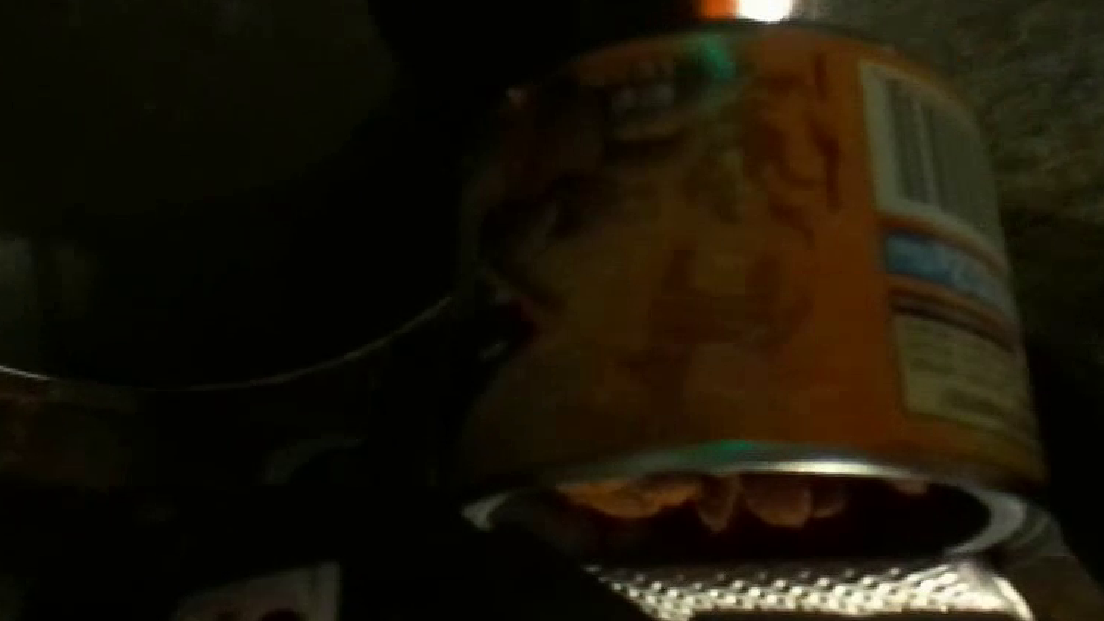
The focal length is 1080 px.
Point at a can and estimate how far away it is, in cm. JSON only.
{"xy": [735, 237], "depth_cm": 12.3}
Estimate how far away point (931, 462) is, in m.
0.12
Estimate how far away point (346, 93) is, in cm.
25.6
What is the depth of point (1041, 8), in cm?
30.9
